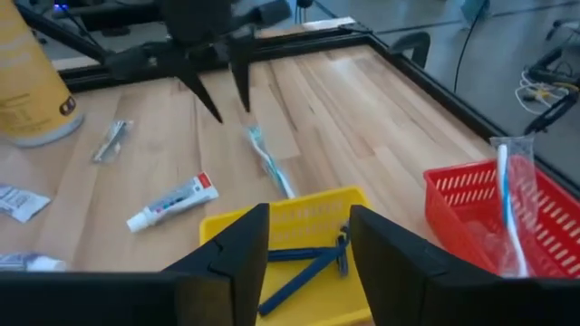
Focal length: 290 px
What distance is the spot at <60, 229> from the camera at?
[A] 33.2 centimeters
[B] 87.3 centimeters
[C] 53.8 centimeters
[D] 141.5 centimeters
A
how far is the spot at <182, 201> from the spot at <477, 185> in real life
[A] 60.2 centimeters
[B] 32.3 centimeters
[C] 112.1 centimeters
B
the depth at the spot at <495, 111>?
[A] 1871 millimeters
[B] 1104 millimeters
A
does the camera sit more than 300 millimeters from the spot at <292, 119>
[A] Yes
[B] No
A
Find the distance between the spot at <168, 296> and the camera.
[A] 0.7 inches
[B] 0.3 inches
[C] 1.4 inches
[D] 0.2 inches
C
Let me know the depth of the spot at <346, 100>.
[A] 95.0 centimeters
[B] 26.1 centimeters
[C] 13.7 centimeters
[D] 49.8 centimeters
D
